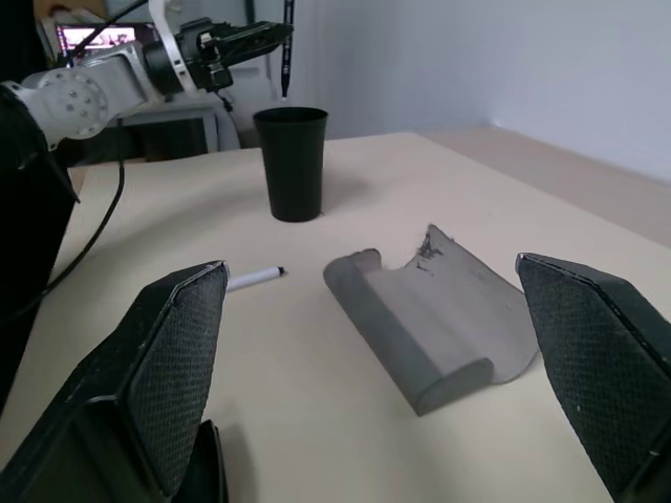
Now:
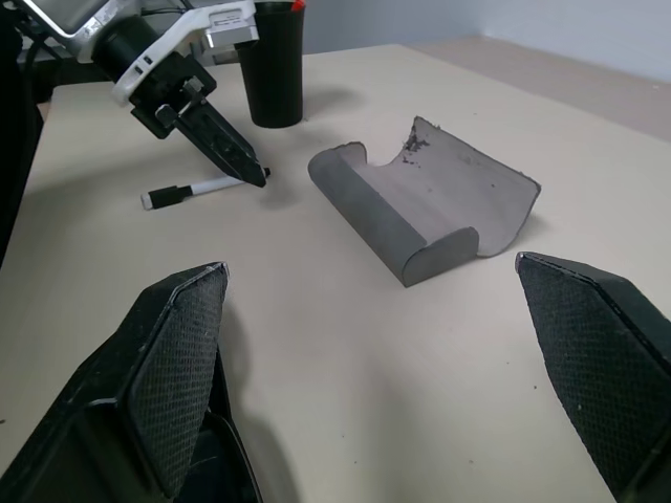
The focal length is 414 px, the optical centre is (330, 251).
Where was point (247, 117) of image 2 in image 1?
[267, 207]
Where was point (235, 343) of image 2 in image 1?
[245, 473]
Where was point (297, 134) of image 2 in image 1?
[314, 230]
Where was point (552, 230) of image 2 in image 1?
hidden
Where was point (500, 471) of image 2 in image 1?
out of view
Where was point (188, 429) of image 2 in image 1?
on the gripper
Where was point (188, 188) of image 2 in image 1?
hidden
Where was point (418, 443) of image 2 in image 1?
out of view
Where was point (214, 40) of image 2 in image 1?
moved
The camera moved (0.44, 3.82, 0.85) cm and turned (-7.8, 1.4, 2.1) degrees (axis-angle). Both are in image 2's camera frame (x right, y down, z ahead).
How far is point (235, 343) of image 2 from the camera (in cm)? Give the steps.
Same point in image 1: (245, 473)
Lens distortion: small
Corrected for the turn = (245, 473) rotated by (7.8, -1.4, -2.1) degrees = (247, 409)
Shift in y = 409 - 343 = 66 px
Pixels from centre = 409 - 251 = 158 px
Depth = (focal length · move down - pixels from centre · move ahead) / shift = (414 · 3.82 - 158 · 0.85) / 66 = (1581.48 - 134.3) / 66 = 1447.18 / 66 = 21.9 cm
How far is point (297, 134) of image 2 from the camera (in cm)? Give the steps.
Same point in image 1: (314, 230)
Lens distortion: small
Corrected for the turn = (314, 230) rotated by (7.8, -1.4, -2.1) degrees = (302, 173)
Shift in y = 173 - 134 = 39 px
Pixels from centre = 173 - 251 = -78 px
Depth = (focal length · move down - pixels from centre · move ahead) / shift = (414 · 3.82 - (-78) · 0.85) / 39 = (1581.48 - (-66.3)) / 39 = 1647.78 / 39 = 42.3 cm
